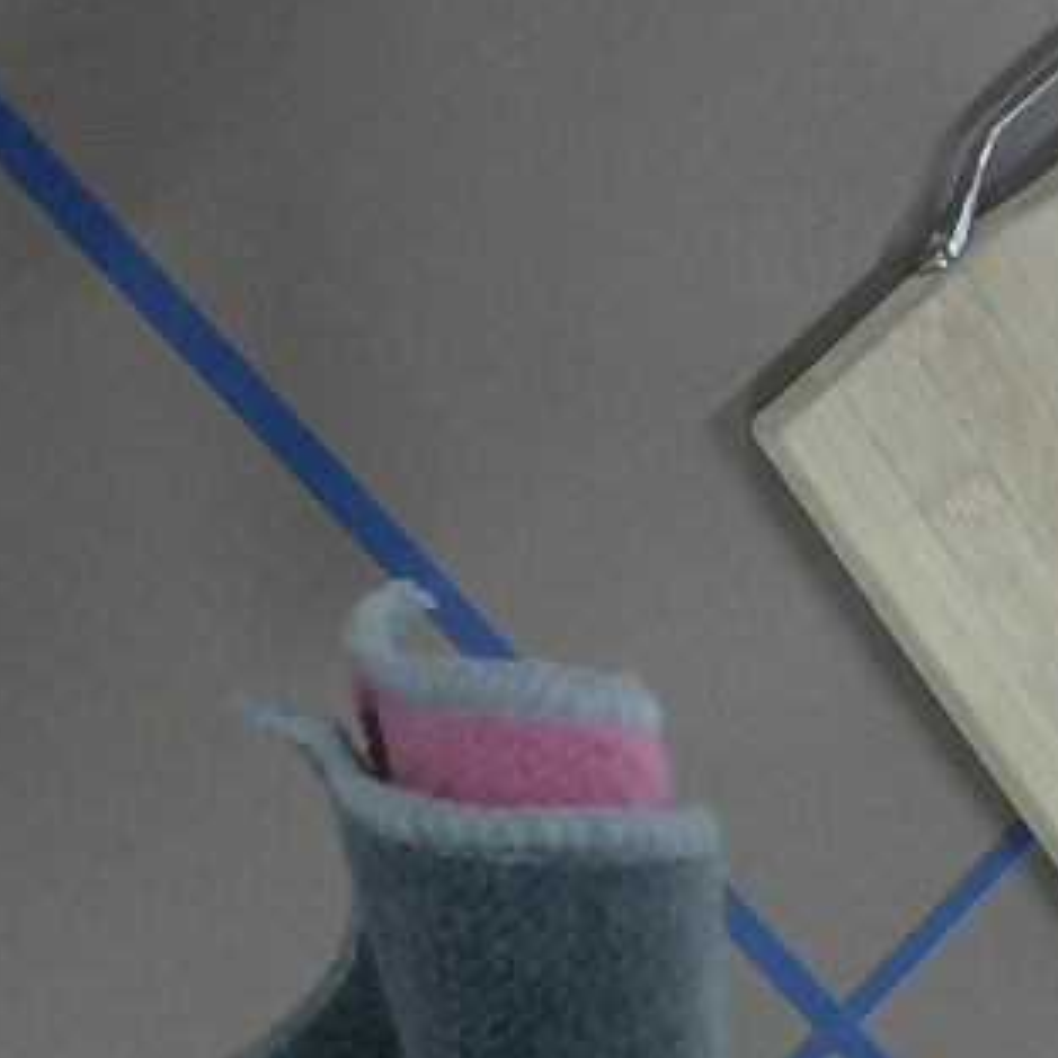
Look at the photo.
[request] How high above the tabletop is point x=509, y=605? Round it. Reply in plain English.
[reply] Its height is 0 centimetres.
